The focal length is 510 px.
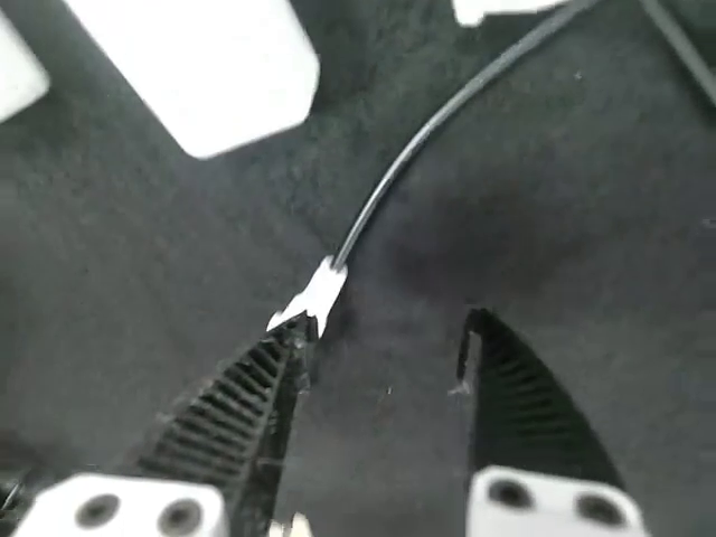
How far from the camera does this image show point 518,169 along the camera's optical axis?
0.403 feet

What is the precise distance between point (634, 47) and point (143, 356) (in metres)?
0.175

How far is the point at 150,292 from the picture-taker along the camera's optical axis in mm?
165

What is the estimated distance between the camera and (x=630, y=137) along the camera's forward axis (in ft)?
0.377

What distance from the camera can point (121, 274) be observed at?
16.2 cm

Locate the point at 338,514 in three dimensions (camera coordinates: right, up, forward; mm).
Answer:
(-6, -120, 242)

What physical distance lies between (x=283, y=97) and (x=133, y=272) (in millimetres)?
87

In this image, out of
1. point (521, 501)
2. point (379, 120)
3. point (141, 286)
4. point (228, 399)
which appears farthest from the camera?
point (141, 286)

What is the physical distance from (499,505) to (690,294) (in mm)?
101

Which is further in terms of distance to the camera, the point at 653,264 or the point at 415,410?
the point at 415,410

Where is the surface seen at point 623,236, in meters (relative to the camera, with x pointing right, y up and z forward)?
(0.070, 0.006, 0.131)

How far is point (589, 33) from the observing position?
0.103 m

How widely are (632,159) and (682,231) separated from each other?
1.03 inches

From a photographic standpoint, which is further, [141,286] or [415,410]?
[415,410]

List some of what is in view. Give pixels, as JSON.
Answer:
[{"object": "plug", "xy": [316, 300]}]

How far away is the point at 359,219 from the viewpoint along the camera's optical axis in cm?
13.7

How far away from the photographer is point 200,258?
154 mm

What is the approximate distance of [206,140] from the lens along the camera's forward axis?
0.362ft
